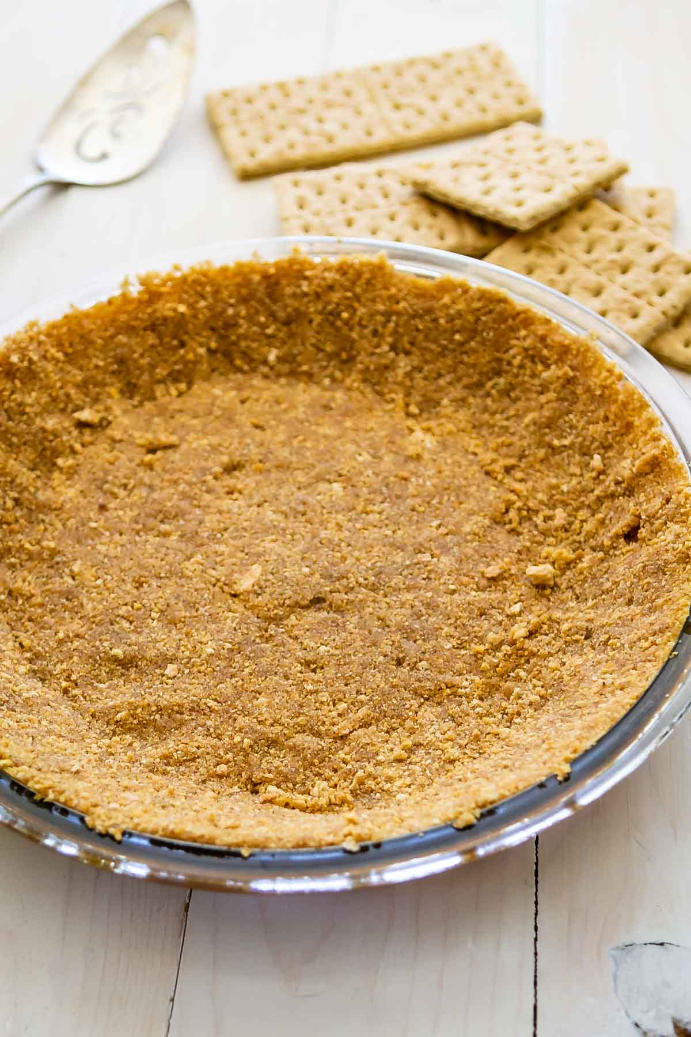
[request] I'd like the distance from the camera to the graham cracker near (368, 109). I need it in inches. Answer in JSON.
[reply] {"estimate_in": 23.9}
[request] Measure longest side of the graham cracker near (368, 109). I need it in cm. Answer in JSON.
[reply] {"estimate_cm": 12.2}
